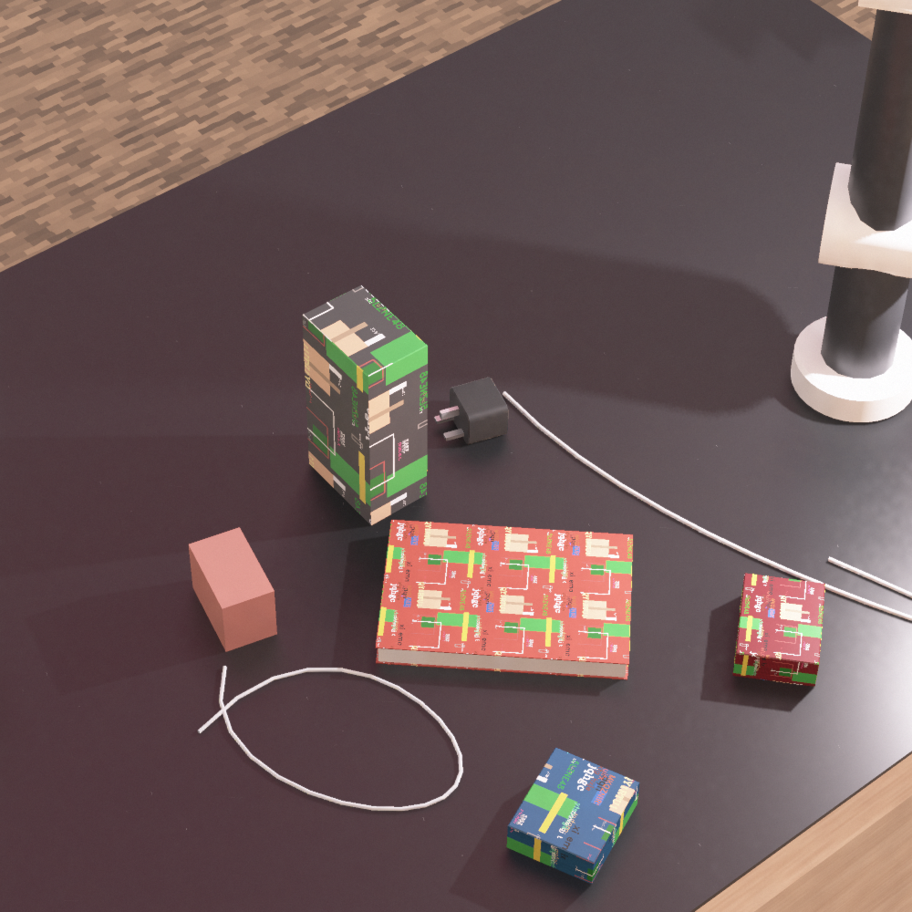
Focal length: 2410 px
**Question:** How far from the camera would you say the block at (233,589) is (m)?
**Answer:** 1.94

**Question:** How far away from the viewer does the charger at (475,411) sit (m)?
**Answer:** 2.11

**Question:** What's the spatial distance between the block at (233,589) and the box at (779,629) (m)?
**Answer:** 0.44

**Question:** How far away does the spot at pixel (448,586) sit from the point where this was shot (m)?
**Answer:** 1.99

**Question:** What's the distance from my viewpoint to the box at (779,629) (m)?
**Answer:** 1.95

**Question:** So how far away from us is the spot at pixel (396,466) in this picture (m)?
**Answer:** 2.03

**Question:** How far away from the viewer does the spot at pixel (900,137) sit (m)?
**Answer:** 1.92

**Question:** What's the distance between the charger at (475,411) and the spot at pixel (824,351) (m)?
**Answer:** 0.32

